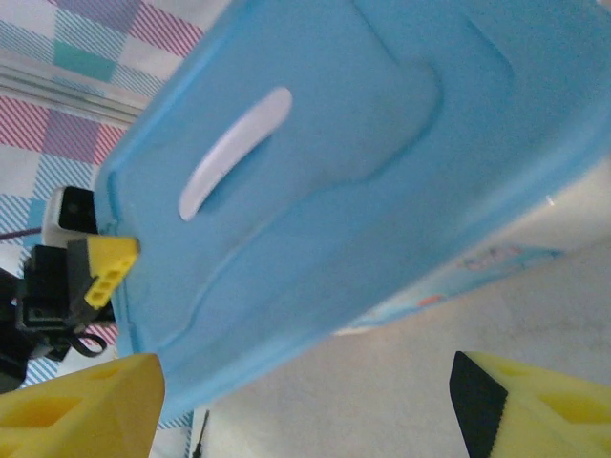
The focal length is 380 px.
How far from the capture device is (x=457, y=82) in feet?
0.472

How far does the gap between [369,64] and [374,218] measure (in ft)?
0.246

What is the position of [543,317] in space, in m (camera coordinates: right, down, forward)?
(0.177, 0.064, 0.272)

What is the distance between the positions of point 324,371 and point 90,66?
2.003ft

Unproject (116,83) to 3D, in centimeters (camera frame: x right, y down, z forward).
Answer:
(-33.3, -26.5, 67.3)

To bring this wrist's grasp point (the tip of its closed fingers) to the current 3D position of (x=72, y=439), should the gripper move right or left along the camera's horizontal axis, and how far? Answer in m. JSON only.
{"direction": "left", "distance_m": 0.038}

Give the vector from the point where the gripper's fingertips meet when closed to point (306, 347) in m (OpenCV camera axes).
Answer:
(0.001, 0.020, 0.084)

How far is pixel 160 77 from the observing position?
2.107 ft

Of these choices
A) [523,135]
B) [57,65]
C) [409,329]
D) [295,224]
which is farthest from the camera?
[57,65]

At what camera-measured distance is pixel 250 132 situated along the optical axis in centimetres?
21.6

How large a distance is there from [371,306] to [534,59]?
106 millimetres

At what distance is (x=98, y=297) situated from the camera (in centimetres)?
29.7

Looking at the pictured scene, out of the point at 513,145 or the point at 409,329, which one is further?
the point at 409,329

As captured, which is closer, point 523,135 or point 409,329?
point 523,135

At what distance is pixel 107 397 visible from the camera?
0.227 feet

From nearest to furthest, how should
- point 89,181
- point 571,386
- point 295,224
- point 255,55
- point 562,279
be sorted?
point 571,386, point 295,224, point 255,55, point 562,279, point 89,181

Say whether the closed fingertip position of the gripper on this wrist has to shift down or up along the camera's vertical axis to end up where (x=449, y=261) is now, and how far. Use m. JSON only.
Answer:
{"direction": "up", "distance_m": 0.023}

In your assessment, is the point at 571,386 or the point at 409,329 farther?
the point at 409,329

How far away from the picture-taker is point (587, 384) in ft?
0.232

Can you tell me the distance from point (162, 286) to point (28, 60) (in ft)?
1.971

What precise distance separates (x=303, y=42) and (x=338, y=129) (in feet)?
0.222

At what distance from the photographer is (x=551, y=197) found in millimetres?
124

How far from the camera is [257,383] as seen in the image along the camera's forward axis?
58.1cm

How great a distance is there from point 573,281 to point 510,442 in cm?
24.5

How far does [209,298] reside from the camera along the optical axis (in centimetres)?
22.1

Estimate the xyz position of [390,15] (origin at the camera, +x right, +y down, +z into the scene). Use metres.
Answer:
(0.042, -0.100, 0.173)

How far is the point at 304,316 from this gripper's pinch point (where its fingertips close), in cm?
8.0
